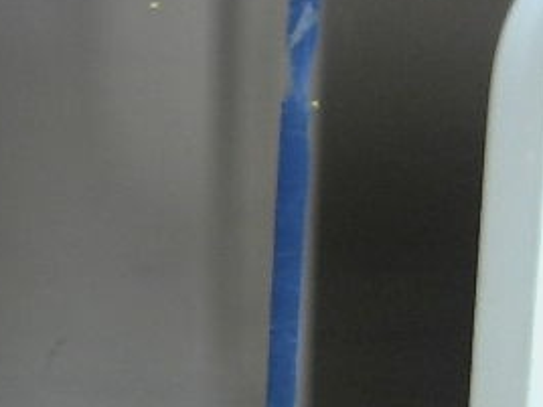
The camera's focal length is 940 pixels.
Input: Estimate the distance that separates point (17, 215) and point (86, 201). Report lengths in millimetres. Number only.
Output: 19
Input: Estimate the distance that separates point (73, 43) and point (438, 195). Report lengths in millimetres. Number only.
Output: 125
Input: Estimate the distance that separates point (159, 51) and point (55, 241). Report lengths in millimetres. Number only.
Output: 59
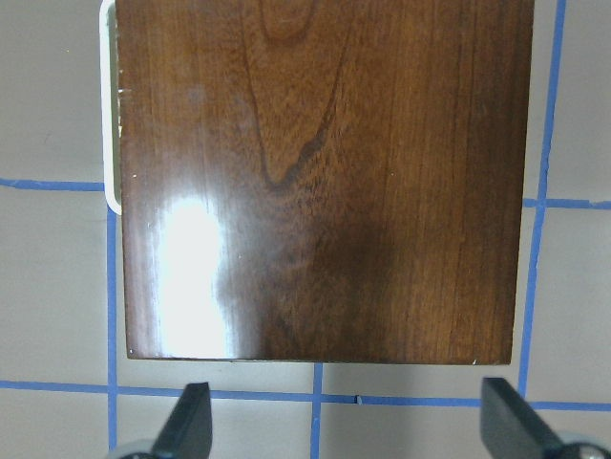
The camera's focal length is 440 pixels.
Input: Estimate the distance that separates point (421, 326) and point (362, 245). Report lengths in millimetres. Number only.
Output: 70
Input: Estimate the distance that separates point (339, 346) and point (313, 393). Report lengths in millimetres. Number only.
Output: 246
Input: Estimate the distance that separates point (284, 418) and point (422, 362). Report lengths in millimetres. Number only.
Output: 278
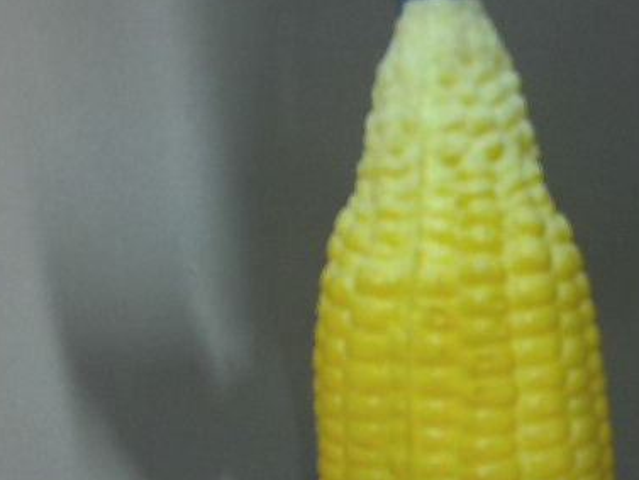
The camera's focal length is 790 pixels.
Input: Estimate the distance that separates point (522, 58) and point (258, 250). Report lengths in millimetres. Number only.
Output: 59
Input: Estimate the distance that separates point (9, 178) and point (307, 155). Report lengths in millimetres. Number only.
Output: 55
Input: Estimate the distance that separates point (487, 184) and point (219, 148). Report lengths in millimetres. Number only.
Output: 62
